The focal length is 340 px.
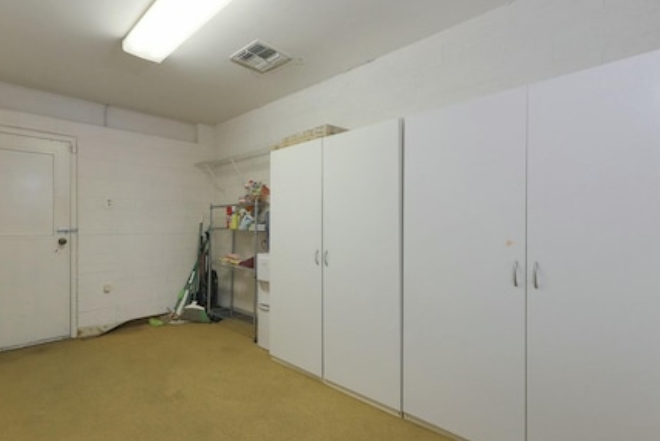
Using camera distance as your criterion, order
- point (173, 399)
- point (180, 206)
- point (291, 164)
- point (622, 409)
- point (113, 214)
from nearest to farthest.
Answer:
point (622, 409) < point (173, 399) < point (291, 164) < point (113, 214) < point (180, 206)

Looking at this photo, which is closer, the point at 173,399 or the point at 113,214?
the point at 173,399

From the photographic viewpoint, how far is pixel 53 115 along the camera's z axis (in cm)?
312

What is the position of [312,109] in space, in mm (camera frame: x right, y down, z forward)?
(-213, -1078, 3340)

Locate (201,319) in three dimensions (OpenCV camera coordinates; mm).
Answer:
(-1598, 1214, 3850)

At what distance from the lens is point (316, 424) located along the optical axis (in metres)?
1.94

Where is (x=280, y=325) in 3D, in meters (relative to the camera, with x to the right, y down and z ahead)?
(-0.45, 0.90, 2.78)

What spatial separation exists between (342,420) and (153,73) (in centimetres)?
311

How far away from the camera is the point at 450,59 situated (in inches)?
98.3

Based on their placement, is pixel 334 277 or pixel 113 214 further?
pixel 113 214

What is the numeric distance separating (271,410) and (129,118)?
3.55m

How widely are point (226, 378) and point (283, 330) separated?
584mm

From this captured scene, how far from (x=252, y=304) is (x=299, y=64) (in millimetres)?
2600

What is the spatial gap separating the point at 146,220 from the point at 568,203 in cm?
388

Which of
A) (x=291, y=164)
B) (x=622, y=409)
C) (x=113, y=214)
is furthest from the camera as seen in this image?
(x=113, y=214)

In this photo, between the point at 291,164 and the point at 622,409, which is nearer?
the point at 622,409

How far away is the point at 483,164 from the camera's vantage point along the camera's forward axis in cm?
188

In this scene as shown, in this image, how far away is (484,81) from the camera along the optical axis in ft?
7.76

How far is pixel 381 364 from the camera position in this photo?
218 cm

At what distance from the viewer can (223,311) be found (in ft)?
13.3

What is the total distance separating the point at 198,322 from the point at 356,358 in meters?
2.37

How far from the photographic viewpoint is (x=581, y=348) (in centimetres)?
161

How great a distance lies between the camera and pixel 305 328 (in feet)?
8.51
